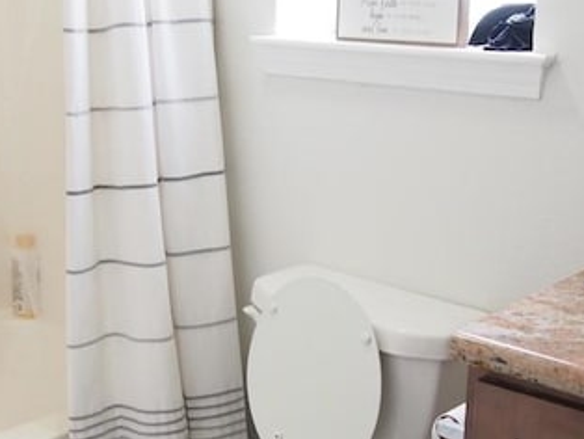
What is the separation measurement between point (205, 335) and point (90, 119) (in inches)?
21.1

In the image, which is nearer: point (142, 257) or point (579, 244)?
point (579, 244)

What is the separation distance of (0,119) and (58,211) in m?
0.32

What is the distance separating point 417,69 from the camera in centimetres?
179

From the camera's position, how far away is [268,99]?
6.84 feet

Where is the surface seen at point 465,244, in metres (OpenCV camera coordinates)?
(0.33, 0.05, 1.80)

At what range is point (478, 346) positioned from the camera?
1138mm

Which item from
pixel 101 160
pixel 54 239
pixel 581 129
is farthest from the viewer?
pixel 54 239

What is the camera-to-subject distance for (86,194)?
76.8 inches

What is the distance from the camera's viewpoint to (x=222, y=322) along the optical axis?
2.14 metres

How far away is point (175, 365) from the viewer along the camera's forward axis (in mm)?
2063

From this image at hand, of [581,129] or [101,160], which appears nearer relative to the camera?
[581,129]

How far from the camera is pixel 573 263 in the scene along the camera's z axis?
65.4 inches

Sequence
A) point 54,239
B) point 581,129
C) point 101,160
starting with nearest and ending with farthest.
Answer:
1. point 581,129
2. point 101,160
3. point 54,239

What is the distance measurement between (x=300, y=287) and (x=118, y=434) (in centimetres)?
60

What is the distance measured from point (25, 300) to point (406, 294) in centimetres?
127

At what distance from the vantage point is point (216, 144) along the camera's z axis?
2102 mm

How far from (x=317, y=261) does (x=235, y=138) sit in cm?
34

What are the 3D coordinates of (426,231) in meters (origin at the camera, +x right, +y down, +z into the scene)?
(0.27, 0.02, 1.86)

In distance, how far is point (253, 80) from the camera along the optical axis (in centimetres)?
210

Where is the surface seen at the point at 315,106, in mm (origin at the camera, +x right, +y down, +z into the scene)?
(50, -235, 2000)

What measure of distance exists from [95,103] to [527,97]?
876 mm

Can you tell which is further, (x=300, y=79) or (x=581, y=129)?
(x=300, y=79)
